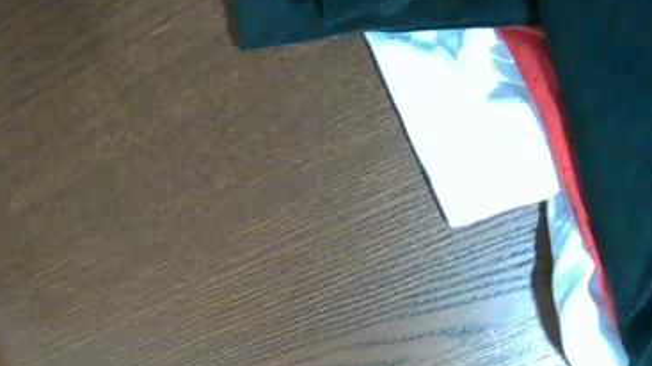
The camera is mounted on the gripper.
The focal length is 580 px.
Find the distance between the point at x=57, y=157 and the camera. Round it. 9 inches
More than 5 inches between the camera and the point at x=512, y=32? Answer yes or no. yes
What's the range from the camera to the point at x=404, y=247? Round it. 10 inches
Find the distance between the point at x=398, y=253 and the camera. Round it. 10 inches
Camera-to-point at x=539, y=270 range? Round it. 10 inches
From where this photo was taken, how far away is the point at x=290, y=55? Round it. 9 inches
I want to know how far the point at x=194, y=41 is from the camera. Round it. 9 inches
